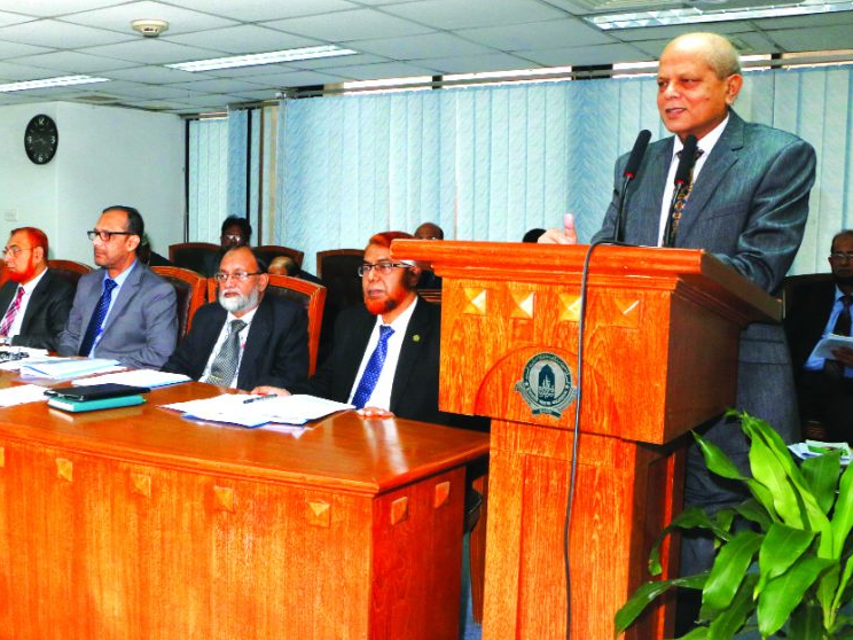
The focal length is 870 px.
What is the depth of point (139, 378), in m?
2.73
